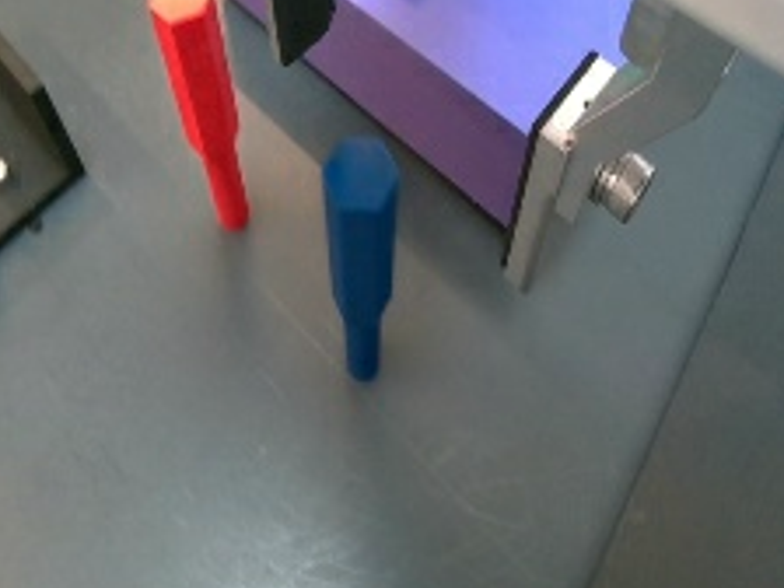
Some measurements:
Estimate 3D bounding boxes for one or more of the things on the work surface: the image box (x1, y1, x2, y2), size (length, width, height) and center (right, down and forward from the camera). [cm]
- blue hexagonal peg: [322, 136, 399, 382]; [2.1, 2.0, 10.0]; [-1.1, -0.6, 20.0] cm

